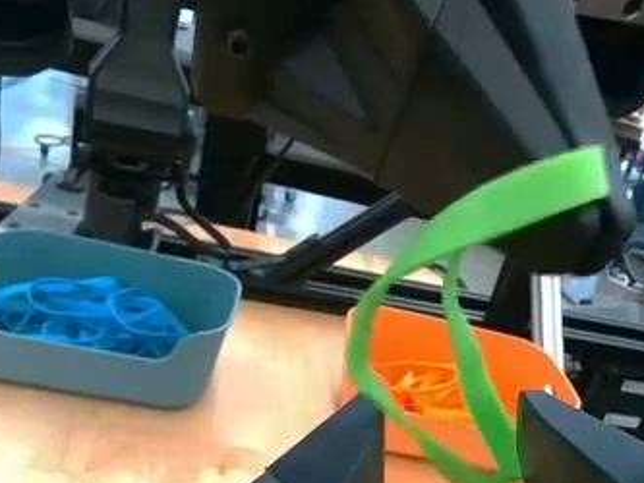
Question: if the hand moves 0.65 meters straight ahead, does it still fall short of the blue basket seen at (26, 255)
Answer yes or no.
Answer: no

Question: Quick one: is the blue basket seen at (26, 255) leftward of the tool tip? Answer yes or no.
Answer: yes

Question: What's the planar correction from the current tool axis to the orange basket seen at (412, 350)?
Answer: right by 0.002 meters; down by 0.119 meters

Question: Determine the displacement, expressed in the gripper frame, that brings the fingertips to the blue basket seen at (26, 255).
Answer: left by 0.248 meters; down by 0.042 meters; forward by 0.294 meters

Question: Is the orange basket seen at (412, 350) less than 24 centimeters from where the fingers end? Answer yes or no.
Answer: no

